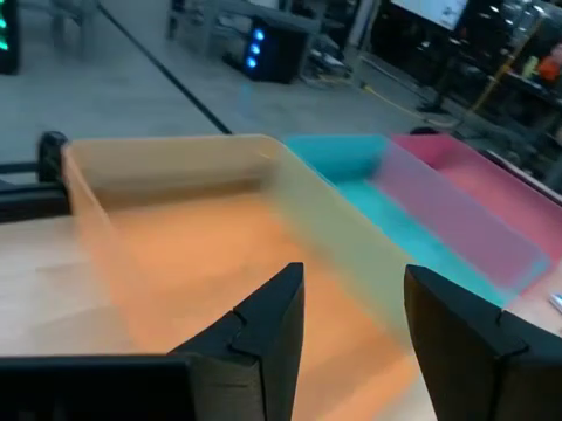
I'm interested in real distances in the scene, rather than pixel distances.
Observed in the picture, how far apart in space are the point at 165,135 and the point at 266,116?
0.829 metres

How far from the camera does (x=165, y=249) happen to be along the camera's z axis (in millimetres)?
300

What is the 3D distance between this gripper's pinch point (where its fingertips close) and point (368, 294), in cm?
22.4

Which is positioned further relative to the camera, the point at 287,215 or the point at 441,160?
the point at 441,160

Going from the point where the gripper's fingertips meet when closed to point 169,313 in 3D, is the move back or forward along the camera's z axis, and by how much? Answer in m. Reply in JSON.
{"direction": "forward", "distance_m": 0.148}

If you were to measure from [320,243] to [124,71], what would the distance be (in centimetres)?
260.0

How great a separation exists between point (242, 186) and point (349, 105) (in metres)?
3.274

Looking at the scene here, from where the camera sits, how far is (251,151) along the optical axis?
366 mm

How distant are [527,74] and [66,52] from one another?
372.2 cm

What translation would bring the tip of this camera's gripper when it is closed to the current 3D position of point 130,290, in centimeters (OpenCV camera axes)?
(-10.7, 2.6, 11.9)

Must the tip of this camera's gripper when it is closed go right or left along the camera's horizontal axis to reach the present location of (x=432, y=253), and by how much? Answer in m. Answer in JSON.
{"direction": "right", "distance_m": 0.154}

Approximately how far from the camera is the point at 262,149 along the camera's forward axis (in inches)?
14.63

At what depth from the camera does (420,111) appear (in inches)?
159.96

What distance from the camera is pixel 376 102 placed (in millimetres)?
3818

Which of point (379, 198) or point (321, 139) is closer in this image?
point (321, 139)

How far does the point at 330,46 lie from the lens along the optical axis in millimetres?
4513

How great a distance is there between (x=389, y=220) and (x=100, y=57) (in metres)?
2.723

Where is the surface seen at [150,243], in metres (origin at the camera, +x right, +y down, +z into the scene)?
(-0.099, 0.026, 0.300)

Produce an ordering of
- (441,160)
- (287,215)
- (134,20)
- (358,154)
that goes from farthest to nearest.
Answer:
(134,20), (441,160), (358,154), (287,215)

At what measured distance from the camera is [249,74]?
10.449ft

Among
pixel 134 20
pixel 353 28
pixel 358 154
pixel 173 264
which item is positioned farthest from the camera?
pixel 353 28

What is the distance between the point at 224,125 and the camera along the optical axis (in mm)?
2373

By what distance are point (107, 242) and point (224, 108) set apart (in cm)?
246.5

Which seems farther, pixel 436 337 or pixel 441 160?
pixel 441 160

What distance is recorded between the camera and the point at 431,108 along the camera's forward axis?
170.11 inches

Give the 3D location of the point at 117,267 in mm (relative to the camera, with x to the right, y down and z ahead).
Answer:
(-96, 34, 235)

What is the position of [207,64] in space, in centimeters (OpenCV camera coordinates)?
(-58.6, -118.5, 316.2)
